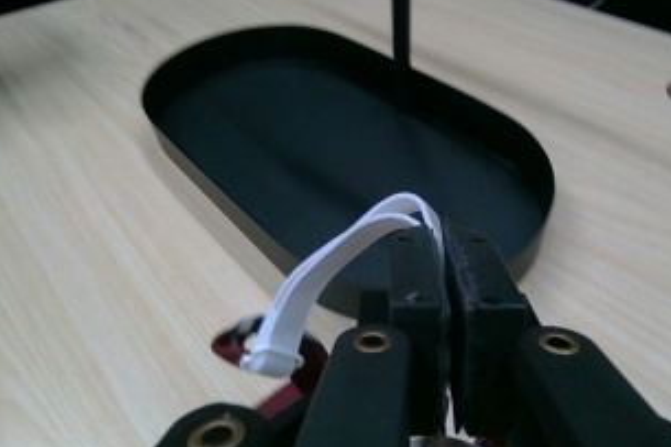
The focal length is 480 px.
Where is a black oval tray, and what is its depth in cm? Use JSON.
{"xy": [287, 131], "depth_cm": 32.4}
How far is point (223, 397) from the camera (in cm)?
19.9
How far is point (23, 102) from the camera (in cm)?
36.5
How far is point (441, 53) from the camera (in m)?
0.398
